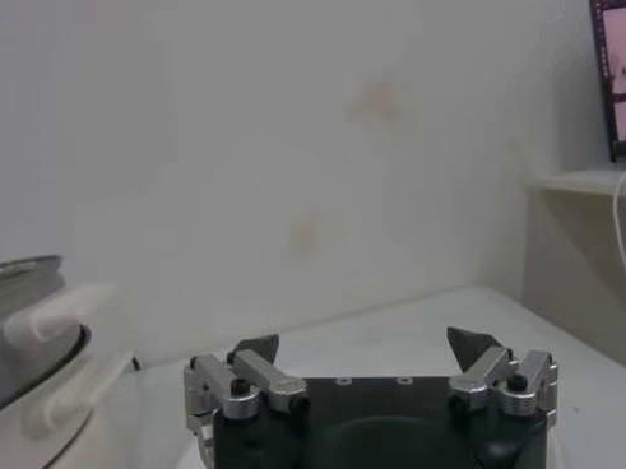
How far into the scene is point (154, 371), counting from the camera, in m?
Approximately 0.634 m.

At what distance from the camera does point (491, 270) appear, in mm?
Approximately 702 mm.

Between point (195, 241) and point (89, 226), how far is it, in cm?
Approximately 15.0 cm.

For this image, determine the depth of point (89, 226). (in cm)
Approximately 63.4 cm.

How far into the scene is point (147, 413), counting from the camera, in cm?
Approximately 52.1 cm.

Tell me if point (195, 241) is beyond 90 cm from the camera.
No.

